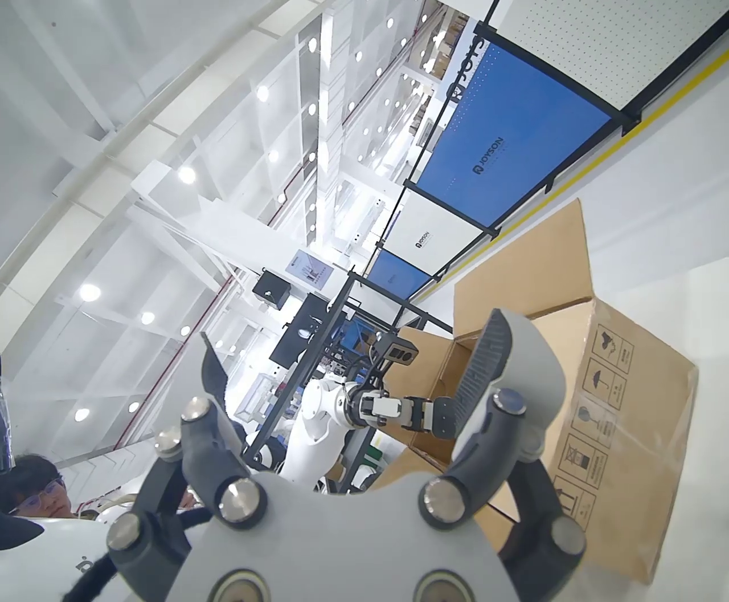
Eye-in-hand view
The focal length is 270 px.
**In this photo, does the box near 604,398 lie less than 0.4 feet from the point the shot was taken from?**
No

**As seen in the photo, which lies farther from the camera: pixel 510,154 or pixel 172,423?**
Pixel 510,154

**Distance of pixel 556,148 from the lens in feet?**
~6.6 feet

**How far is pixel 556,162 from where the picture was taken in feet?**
~6.9 feet

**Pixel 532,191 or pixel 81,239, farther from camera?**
Pixel 81,239

